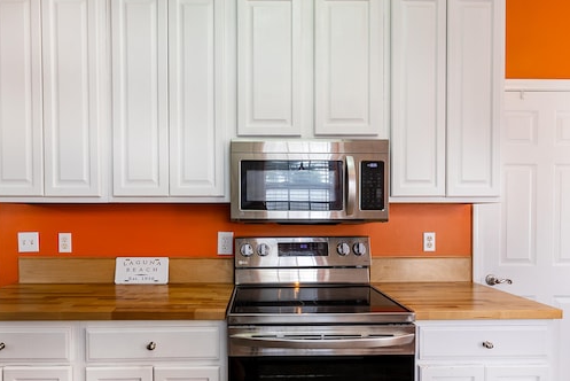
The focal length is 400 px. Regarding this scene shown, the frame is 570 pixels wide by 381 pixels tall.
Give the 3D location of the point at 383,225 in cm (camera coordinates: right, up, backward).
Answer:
(57, -20, -235)

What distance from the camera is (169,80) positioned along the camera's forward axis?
196cm

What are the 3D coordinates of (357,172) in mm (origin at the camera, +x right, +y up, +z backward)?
(351, 86, -1977)

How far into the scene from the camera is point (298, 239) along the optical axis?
223 cm

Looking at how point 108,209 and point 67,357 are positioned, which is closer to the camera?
point 67,357

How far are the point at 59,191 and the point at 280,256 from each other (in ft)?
3.90

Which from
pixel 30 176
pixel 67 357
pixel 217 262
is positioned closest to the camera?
pixel 67 357

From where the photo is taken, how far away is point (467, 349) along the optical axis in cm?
172

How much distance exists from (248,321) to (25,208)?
5.02 ft

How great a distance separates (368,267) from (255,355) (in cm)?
91

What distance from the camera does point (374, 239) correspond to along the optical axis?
2.35 metres

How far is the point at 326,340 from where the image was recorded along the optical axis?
1.62 metres

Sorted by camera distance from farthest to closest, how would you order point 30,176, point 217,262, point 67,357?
point 217,262
point 30,176
point 67,357

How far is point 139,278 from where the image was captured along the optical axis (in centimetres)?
217

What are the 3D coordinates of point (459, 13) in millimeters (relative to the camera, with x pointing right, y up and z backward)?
(870, 887, -2072)

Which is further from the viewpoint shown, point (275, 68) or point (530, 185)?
point (530, 185)

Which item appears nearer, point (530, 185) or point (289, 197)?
point (289, 197)

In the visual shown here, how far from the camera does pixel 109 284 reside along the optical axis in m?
2.18

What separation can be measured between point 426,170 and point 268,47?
3.28 feet

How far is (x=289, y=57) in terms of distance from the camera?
2007 mm

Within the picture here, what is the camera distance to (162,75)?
1.95 meters

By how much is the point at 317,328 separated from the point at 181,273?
0.95 meters

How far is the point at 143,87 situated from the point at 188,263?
0.98 m
